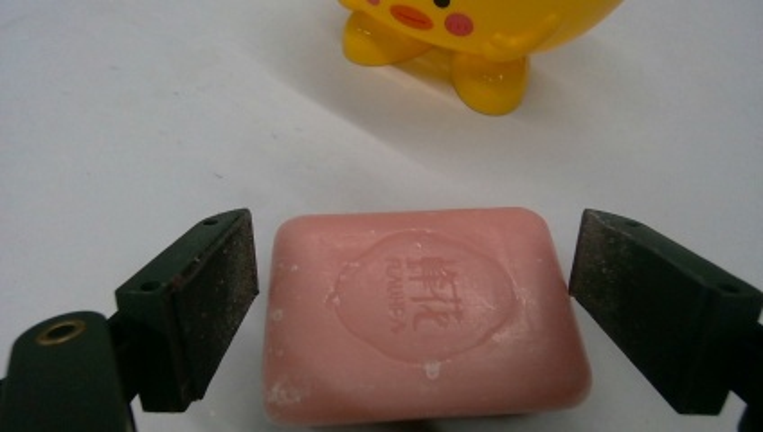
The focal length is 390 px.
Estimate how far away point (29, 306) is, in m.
0.122
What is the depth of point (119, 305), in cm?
6.2
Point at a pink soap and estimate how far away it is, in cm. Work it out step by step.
Location: (421, 328)
Opposite edges: (267, 322), (571, 309)
Apparent size = √((571 − 267)² + (322 − 309)²) = 304 px
Actual size ≈ 6.4 cm
Distance = focal length × actual size ÷ apparent size = 390 × 6.4 ÷ 304 = 8.2 cm
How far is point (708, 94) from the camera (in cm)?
17.6
